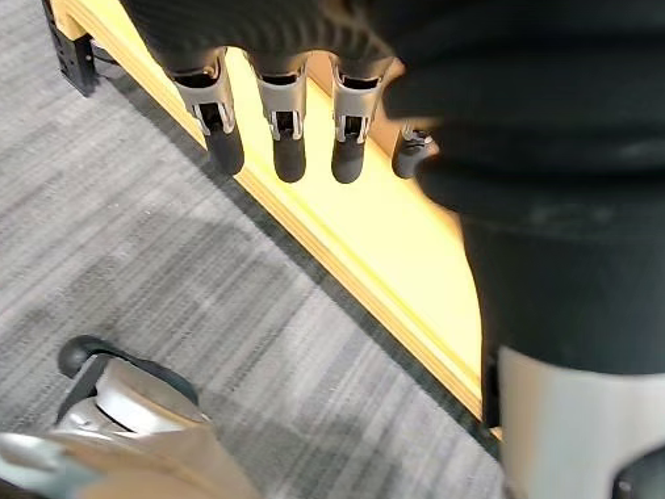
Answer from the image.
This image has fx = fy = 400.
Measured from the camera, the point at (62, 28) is 0.481 meters away.
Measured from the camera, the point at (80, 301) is 0.482 meters away.
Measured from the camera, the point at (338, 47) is 0.086 meters away.
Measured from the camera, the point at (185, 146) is 0.572 meters away.
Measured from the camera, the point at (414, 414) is 0.604 meters away.
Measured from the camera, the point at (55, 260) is 0.482 meters away.
